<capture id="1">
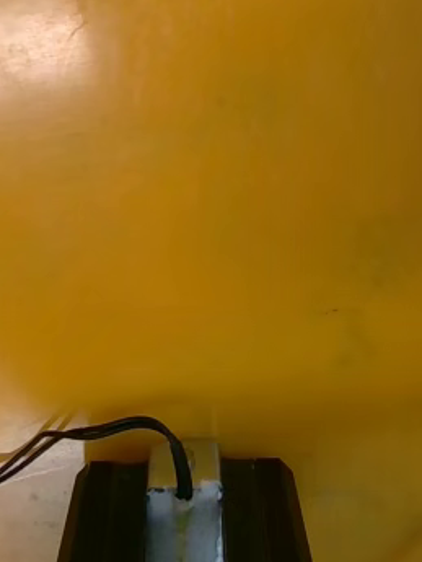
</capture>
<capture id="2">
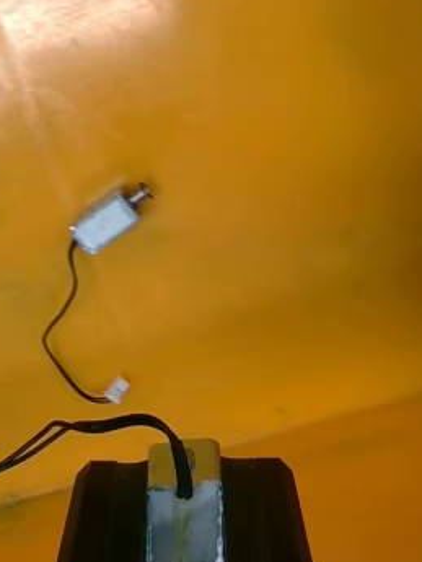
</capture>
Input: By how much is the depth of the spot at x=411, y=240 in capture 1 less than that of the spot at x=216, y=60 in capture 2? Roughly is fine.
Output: 10 centimetres
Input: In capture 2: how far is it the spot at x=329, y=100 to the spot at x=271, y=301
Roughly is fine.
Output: 7 centimetres
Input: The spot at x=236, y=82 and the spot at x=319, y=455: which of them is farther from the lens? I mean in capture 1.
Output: the spot at x=319, y=455
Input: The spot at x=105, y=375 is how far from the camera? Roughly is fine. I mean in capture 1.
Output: 10 centimetres
